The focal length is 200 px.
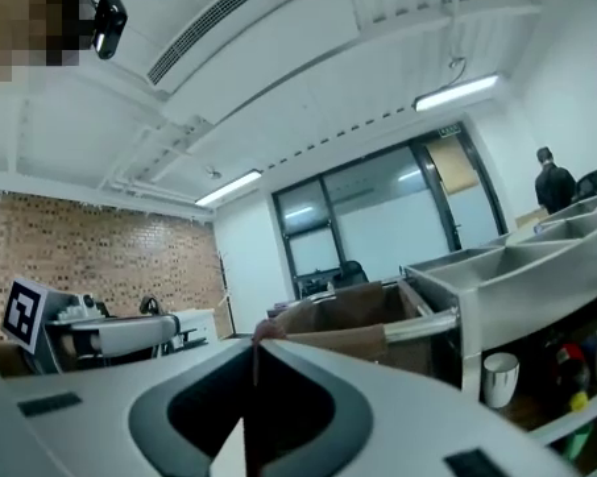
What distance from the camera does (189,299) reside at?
2.945 metres

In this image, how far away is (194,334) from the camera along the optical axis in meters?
2.379

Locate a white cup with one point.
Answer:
[500,377]

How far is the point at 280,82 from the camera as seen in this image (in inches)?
59.19

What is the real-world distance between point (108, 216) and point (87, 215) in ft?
1.000

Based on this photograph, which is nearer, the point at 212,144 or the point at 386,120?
the point at 212,144

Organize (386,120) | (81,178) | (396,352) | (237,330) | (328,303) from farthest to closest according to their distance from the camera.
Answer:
(237,330)
(386,120)
(81,178)
(328,303)
(396,352)

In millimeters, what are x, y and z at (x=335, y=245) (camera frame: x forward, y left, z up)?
(3325, -611, -119)

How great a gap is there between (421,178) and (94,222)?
4870mm

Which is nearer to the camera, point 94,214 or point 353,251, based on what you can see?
point 94,214

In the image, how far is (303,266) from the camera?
11.474 feet

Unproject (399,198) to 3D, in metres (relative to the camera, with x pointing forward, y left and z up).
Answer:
(3.102, -1.638, 0.629)

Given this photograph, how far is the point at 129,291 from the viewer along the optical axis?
2.048m

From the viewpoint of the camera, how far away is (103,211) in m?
1.905

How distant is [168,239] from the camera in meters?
2.858

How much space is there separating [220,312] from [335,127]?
3.773 m

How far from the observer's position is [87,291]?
4.993 feet

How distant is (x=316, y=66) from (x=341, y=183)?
7.003ft
